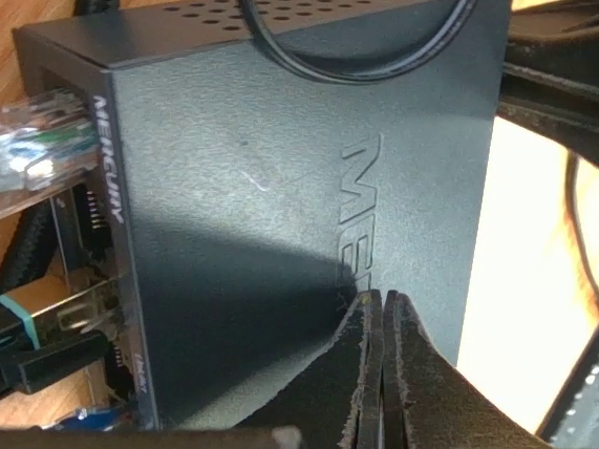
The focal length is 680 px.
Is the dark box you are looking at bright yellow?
No, the box is dark grey.
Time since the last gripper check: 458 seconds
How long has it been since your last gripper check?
458 seconds
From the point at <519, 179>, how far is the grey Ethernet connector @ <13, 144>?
Roughly 0.190m.
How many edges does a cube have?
A cube has twelve edges.
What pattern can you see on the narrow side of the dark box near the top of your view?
Rows of small round holes
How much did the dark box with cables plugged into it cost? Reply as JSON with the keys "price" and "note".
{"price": null, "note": "The price can't be told from the photo."}
